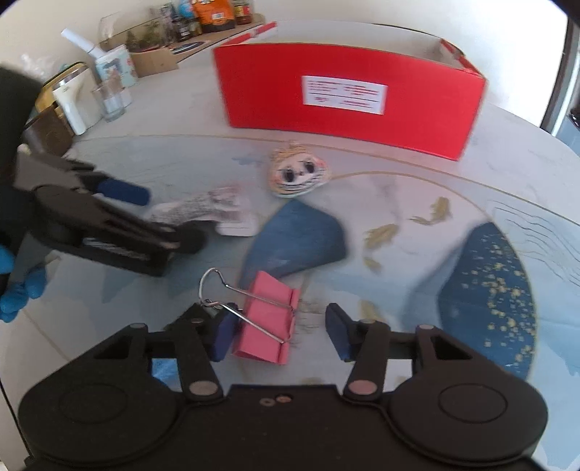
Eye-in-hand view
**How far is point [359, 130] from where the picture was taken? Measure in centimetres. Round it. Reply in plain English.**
From the lens, point [359, 130] is about 26 cm away.

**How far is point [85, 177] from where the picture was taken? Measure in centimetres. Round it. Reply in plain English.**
From the lens, point [85, 177] is about 17 cm away.

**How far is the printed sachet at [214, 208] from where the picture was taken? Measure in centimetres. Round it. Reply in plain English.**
From the lens, the printed sachet at [214, 208] is about 21 cm away.

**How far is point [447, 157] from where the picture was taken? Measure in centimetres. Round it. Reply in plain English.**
From the lens, point [447, 157] is about 25 cm away.

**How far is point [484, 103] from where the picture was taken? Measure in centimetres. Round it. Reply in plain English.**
From the lens, point [484, 103] is about 34 cm away.

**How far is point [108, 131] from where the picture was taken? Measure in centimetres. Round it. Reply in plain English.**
From the lens, point [108, 131] is about 38 cm away.

